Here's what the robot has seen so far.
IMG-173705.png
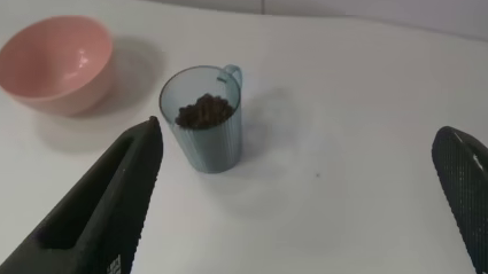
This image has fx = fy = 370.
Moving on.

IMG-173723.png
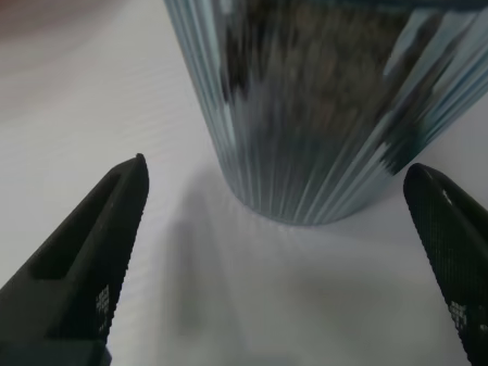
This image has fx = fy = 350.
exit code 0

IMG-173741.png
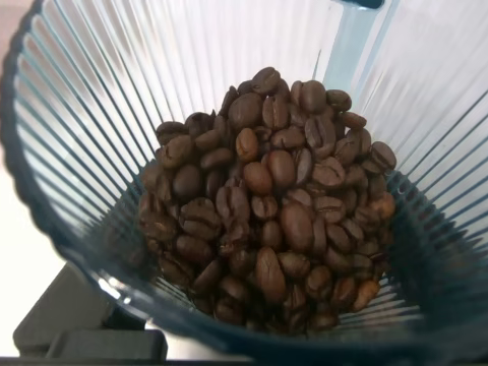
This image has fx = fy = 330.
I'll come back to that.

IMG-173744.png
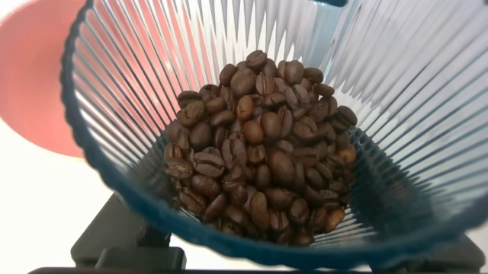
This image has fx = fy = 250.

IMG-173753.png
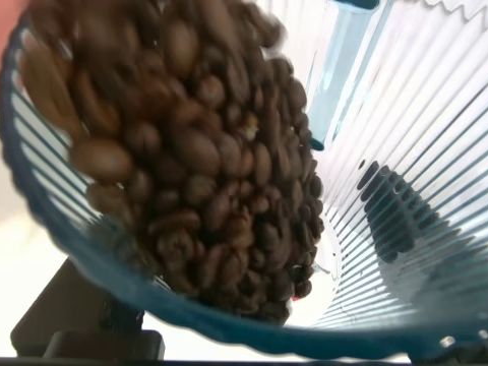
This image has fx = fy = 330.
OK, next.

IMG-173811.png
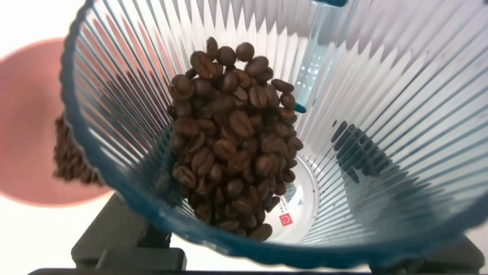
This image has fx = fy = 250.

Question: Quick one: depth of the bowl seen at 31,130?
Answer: 22.2 cm or so.

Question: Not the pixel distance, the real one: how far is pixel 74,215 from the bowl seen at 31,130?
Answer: 9.1 cm or so.

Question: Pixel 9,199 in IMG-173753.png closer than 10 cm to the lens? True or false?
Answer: false

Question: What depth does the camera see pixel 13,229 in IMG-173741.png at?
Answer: Pixel 13,229 in IMG-173741.png sits about 14.6 cm away.

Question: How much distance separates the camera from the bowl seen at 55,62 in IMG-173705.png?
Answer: It's about 54.7 cm away.

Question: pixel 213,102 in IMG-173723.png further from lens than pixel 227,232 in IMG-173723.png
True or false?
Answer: false

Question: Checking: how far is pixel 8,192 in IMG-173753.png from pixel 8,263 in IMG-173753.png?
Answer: Estimated: 5.1 cm.

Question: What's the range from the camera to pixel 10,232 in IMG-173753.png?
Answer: Approximately 19.9 cm.

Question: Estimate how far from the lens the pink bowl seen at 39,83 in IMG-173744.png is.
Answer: Somewhere near 20.6 cm.

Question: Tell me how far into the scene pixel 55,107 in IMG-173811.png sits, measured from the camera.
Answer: Maybe 24.1 cm.

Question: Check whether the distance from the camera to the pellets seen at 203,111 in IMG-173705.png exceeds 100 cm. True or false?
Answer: false

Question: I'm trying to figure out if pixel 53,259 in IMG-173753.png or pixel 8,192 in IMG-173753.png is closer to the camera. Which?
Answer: Pixel 8,192 in IMG-173753.png is nearer.

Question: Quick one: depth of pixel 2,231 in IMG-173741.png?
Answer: Roughly 14.5 cm.

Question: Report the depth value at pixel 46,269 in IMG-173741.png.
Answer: Around 13.7 cm.

